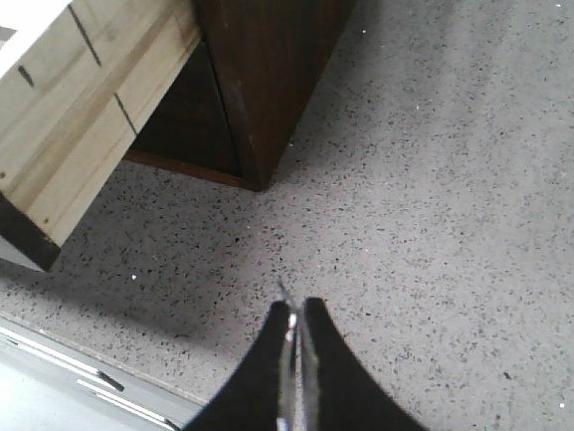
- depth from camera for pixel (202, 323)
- Roughly 27.2 centimeters.
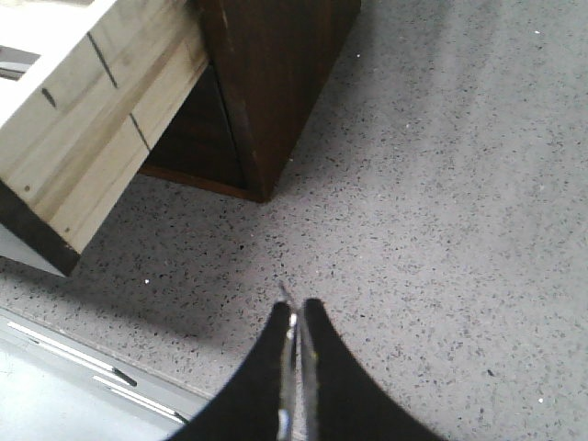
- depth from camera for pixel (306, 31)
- Roughly 30.5 centimeters.
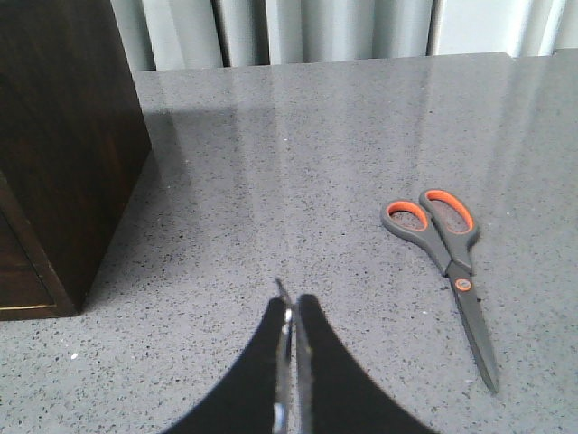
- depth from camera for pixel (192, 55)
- Roughly 70.7 centimeters.
